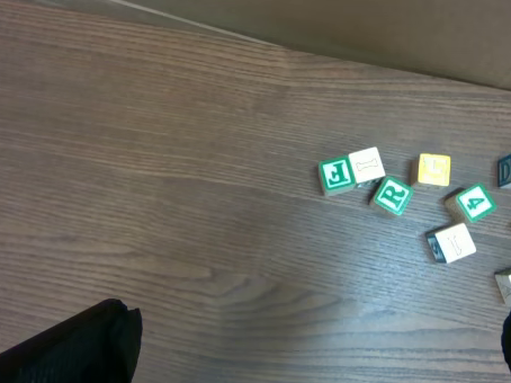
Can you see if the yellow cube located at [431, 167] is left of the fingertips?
no

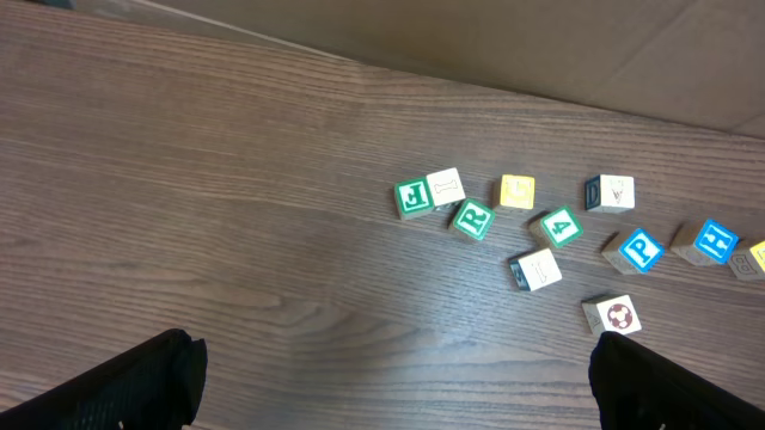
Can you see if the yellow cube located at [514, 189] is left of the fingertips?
no

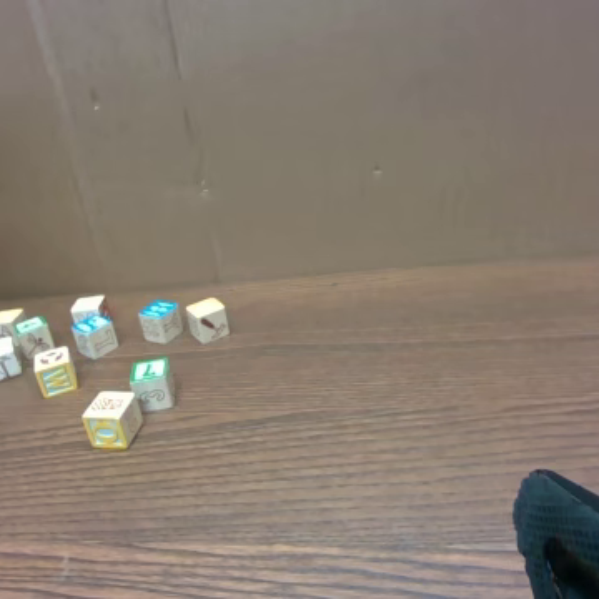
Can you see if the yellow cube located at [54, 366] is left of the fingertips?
yes

